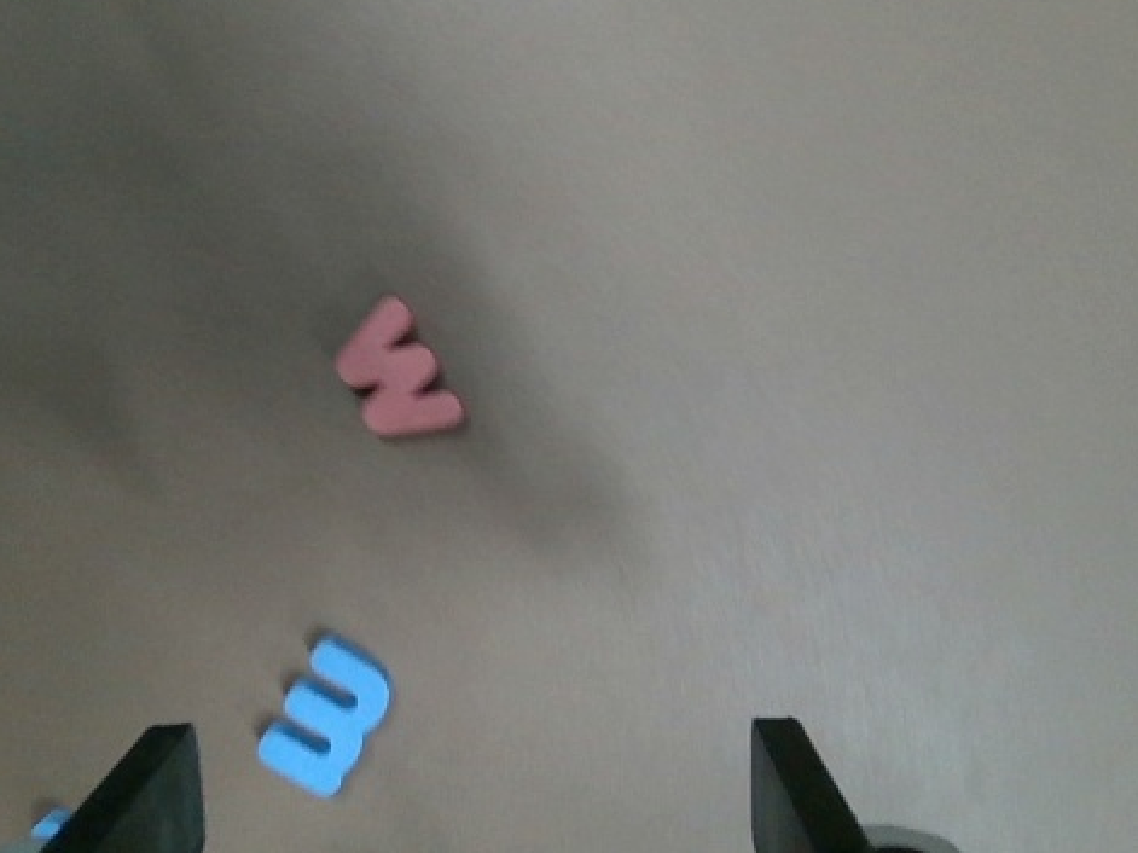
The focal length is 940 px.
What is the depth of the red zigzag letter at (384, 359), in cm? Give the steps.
Physical size ~ 3.2 cm
Endpoints: (363, 321), (423, 431)
Apparent size = sqrt((423 - 363)**2 + (431 - 321)**2) = 125 px
Depth = focal length * physical size / apparent size = 940 * 3.2 / 125 = 24.1 cm
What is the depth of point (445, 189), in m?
0.248
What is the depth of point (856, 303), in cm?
25.0
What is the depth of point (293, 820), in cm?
25.1
